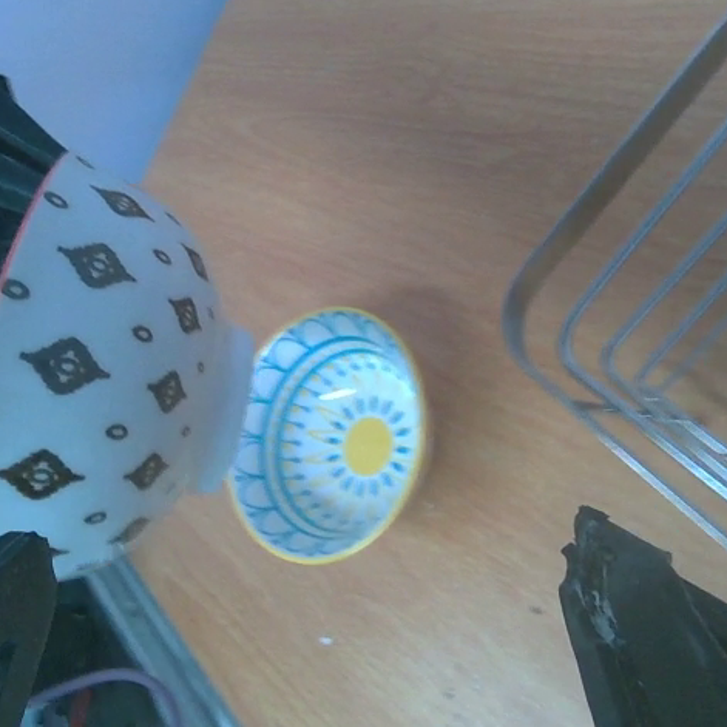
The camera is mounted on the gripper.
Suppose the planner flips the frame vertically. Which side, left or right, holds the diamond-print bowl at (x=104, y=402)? left
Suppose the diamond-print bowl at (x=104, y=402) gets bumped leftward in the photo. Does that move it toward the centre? no
